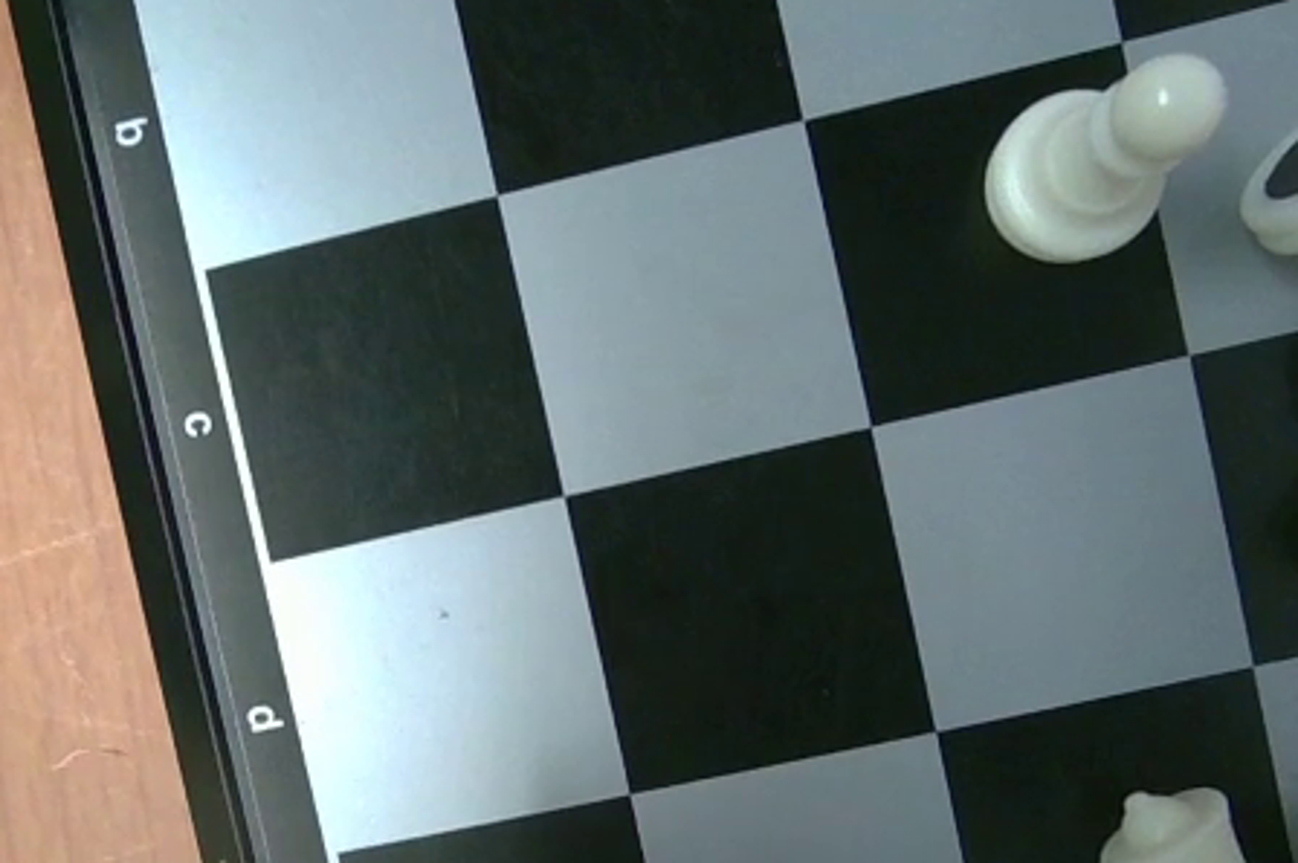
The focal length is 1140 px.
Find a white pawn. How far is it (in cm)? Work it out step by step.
Position in the image: (1076, 175)
Edges: (990, 206), (1219, 125)
Apparent span = √((1219 - 990)² + (206 - 125)²) = 243 px
Real span ≈ 2.1 cm
Distance = focal length · real span / apparent span = 1140 · 2.1 / 243 = 9.9 cm
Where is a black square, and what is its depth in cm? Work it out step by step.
Position in the image: (375, 346)
Edges: (351, 235), (417, 526)
Apparent span = √((417 - 351)² + (526 - 235)²) = 298 px
Real span ≈ 3.1 cm
Distance = focal length · real span / apparent span = 1140 · 3.1 / 298 = 11.9 cm
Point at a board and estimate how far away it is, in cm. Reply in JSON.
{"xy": [682, 542], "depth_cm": 11.6}
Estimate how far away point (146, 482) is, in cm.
12.0
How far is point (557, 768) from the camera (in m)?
0.118
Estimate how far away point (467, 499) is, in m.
0.118
